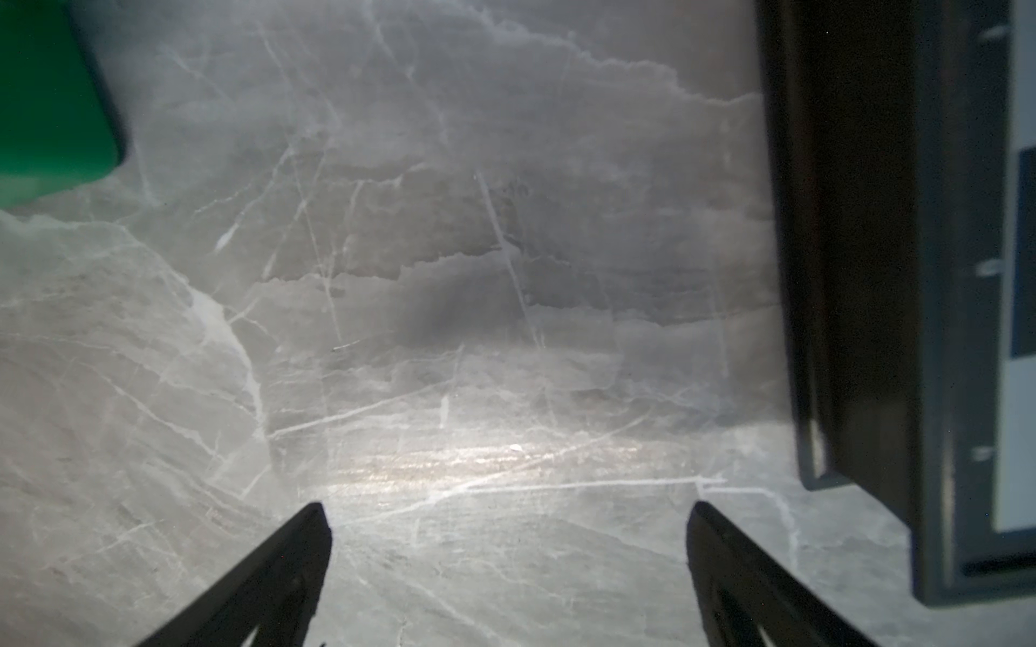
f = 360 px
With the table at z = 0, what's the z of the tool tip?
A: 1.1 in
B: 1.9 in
A
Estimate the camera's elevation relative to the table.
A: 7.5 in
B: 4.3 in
B
